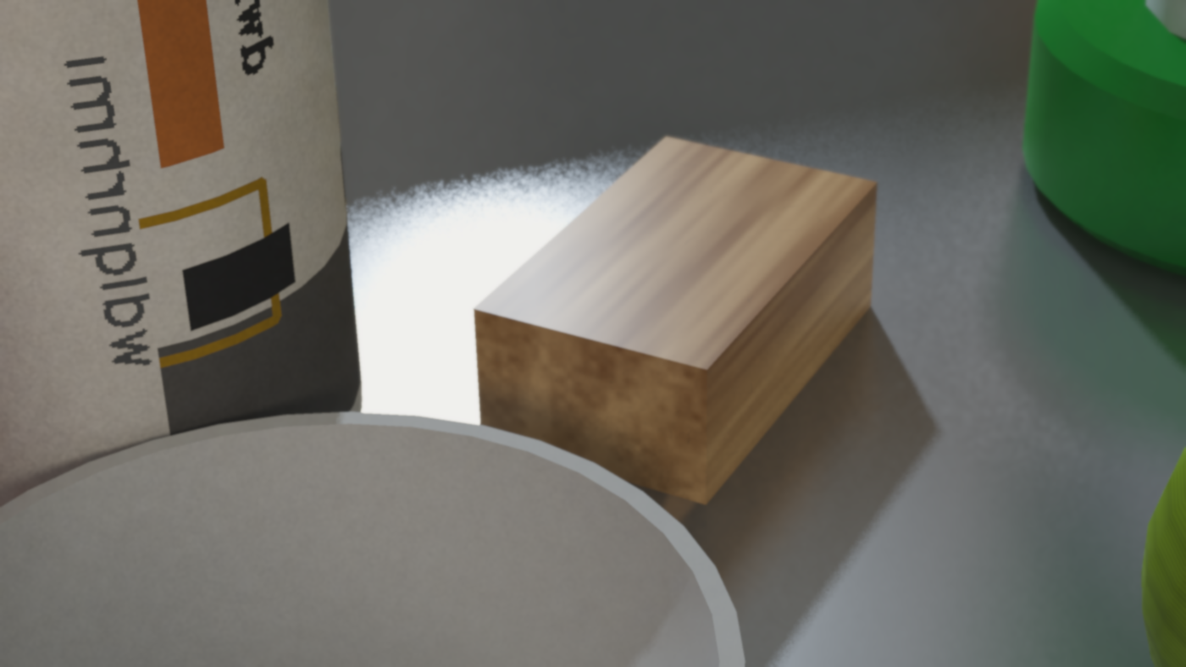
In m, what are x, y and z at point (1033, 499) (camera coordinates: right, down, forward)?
(0.066, 0.025, 0.324)

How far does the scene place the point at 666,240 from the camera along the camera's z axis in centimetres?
34.5

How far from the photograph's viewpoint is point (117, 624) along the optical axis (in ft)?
0.949

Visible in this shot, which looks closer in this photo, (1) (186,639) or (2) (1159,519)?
(2) (1159,519)

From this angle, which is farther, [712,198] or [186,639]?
[712,198]

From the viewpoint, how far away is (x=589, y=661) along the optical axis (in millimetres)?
280

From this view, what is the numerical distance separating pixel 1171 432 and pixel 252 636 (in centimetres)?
14.5

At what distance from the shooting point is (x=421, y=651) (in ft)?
0.952

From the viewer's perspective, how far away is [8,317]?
0.290 metres

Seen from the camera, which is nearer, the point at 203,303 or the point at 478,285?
the point at 203,303

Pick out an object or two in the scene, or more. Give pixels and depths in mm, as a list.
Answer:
- block (678,314): 325 mm

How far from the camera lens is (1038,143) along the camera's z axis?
1.307ft

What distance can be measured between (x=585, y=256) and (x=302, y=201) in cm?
5.4

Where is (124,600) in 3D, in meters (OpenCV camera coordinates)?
(-0.063, 0.036, 0.291)

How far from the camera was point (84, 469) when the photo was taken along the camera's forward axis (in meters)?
0.294

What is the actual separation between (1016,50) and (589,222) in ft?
0.493

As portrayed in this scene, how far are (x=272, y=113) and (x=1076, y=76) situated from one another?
154mm

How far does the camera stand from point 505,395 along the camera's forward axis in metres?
0.334
